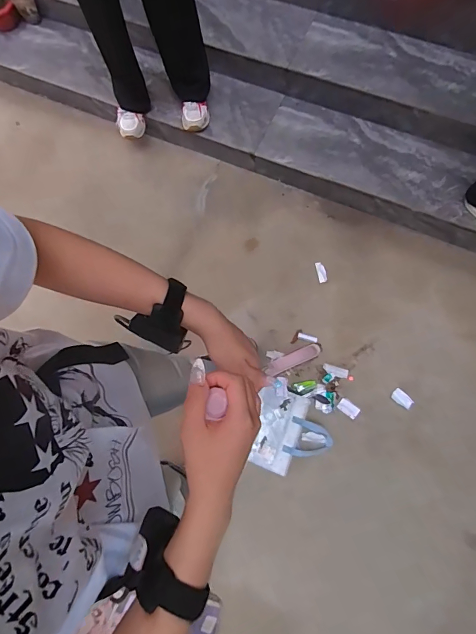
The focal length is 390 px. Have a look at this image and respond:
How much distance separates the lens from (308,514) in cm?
123.3

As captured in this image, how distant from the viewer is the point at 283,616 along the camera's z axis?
1.19 meters

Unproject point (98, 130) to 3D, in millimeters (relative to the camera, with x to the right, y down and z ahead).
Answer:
(-579, -778, 1616)

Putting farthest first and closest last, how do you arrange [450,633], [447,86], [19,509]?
[447,86], [450,633], [19,509]

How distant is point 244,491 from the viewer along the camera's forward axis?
4.214 ft

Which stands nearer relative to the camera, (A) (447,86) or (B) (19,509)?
(B) (19,509)

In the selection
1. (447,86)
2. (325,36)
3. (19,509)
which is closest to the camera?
(19,509)

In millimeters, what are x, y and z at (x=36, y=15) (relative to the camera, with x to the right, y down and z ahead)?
(-842, -1265, 1628)

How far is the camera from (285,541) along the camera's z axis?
1229 mm

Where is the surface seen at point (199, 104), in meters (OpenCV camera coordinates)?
(-0.138, -0.767, 1.402)

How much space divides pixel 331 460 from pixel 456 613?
49.4cm

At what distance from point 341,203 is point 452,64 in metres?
0.58

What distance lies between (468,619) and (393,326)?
840mm

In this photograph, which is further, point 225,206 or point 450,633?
point 225,206

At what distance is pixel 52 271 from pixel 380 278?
121.1cm

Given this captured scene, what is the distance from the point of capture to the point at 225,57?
1442 millimetres

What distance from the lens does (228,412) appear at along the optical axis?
0.35m

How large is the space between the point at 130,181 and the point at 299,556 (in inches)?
58.98

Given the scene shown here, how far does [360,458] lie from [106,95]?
168.1 cm

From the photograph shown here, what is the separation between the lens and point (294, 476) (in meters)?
1.27

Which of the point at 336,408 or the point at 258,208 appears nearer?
the point at 336,408

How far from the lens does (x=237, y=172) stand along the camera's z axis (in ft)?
4.98

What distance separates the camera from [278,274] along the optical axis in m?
1.47
